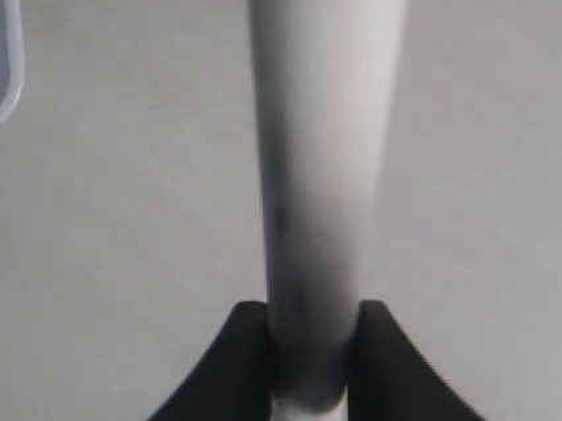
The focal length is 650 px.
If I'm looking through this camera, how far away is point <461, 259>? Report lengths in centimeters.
The camera sees point <461, 259> at a depth of 31.1 cm.

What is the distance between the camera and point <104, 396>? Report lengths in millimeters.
Point <104, 396> appears at a camera distance of 339 mm.

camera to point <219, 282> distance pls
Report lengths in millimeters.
Point <219, 282> appears at a camera distance of 324 mm.

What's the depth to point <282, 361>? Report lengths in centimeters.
From the viewpoint of this photo, point <282, 361> is 11.5 cm away.

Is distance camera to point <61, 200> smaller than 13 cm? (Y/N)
N.

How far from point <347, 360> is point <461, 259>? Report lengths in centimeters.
Point <461, 259> and point <347, 360> sit about 21.0 cm from each other.

